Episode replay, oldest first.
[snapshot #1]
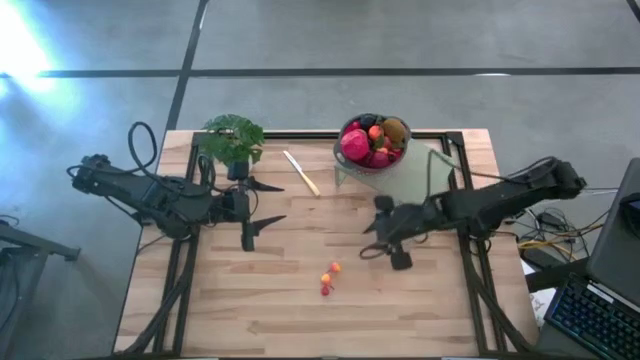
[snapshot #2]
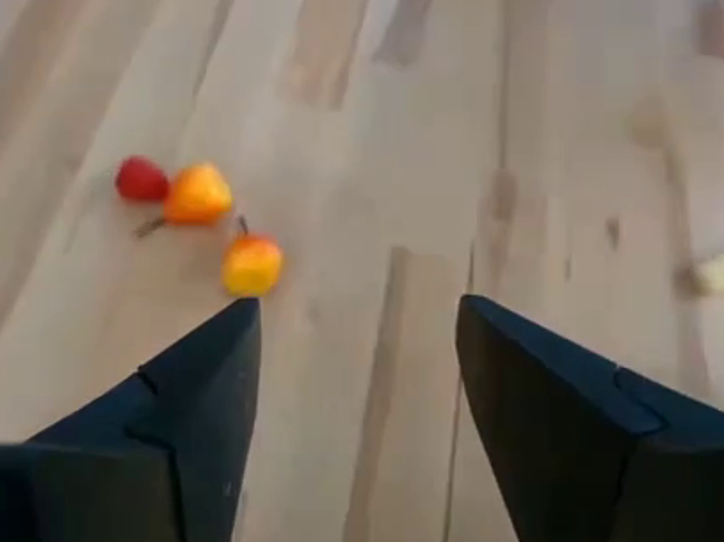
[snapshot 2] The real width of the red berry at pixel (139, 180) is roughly 2.8cm.
